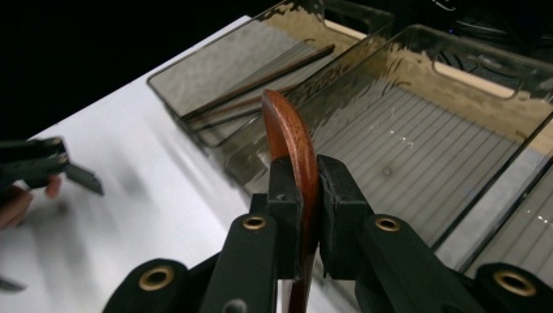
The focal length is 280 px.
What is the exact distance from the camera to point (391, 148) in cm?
30.1

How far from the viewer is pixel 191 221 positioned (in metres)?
0.29

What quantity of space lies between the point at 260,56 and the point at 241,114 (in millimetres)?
104

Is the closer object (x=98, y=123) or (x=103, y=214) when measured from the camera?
(x=103, y=214)

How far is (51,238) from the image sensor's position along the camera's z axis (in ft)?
1.03

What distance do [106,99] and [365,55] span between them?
403 mm

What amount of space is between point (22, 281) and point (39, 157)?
0.13 m

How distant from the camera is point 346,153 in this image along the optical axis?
1.013ft

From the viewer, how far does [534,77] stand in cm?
24.8

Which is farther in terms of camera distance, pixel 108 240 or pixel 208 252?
pixel 108 240

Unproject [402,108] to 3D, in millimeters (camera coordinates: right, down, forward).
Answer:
(150, -58, 334)

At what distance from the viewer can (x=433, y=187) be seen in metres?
0.27

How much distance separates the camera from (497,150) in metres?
0.28

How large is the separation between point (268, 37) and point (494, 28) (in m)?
1.48

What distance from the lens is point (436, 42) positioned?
29.8 cm

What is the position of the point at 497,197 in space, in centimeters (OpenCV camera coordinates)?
(19.5, 3.5, 24.7)

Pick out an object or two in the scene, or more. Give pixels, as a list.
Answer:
- spoon (291, 131)

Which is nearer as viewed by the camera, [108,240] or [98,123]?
[108,240]
